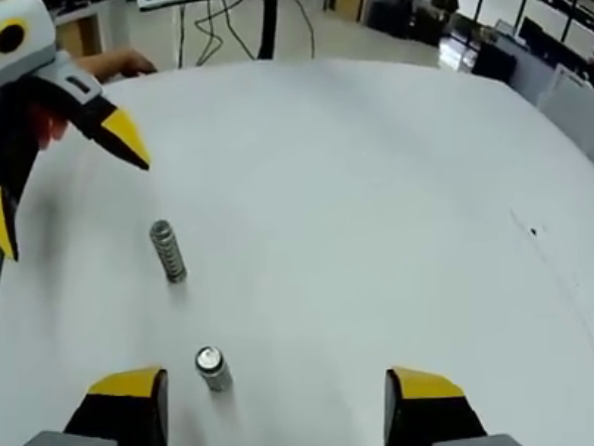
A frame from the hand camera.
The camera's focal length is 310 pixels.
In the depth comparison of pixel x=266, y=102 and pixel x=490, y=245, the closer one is pixel x=490, y=245.
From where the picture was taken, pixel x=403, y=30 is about 3.705m away.
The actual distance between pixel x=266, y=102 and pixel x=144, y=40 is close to 2.894m.
